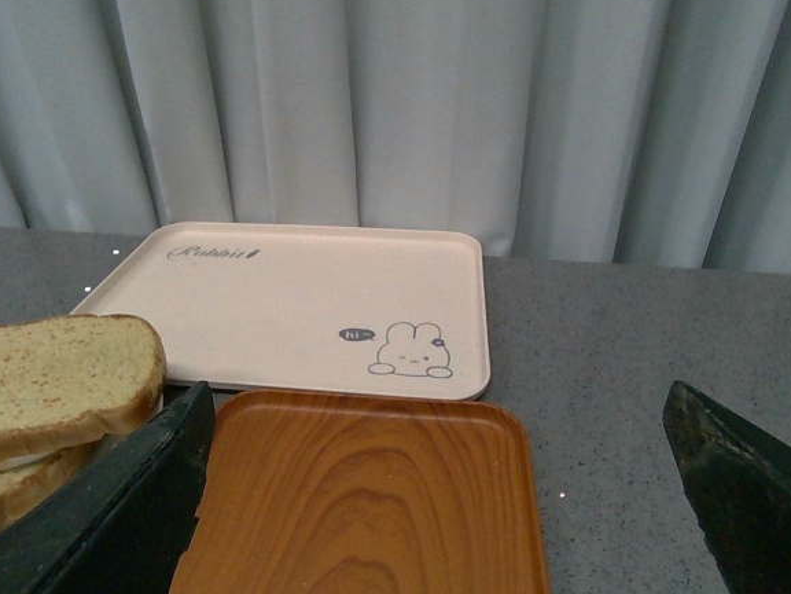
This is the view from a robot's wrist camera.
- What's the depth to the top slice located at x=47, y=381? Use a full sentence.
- The z-distance from the camera to the top slice located at x=47, y=381 is 33.1 cm.
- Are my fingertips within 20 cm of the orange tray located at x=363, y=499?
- no
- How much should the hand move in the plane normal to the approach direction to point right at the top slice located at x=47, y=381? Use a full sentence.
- The sideways and vertical offset from the gripper's axis to the top slice located at x=47, y=381 is 21.4 cm to the left and 15.4 cm down.
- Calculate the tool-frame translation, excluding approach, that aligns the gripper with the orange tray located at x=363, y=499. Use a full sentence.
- The alignment correction needed for the orange tray located at x=363, y=499 in the end effector's frame is 2.2 cm to the left and 22.8 cm down.
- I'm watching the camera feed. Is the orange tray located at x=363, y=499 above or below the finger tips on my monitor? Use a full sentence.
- In the shot, the orange tray located at x=363, y=499 is below the finger tips.
